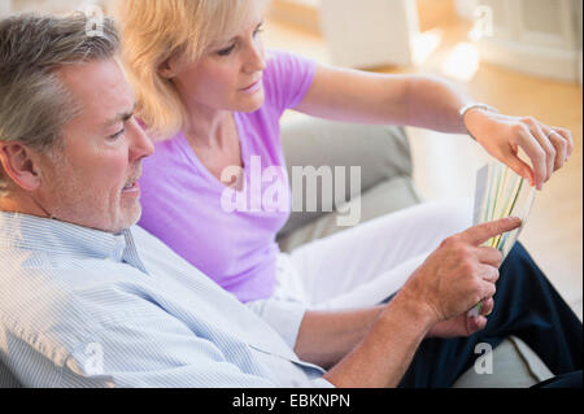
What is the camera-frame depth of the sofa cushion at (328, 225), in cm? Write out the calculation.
Edge pixels: (279, 242), (415, 191)
Actual size across the view ≈ 24.3 cm
Size in the image = √((415 - 279)² + (242 - 191)²) = 145 px
Focal length ≈ 1440 px
Depth = focal length × actual size / size in the image = 1440 × 24.3 / 145 = 241.3 cm
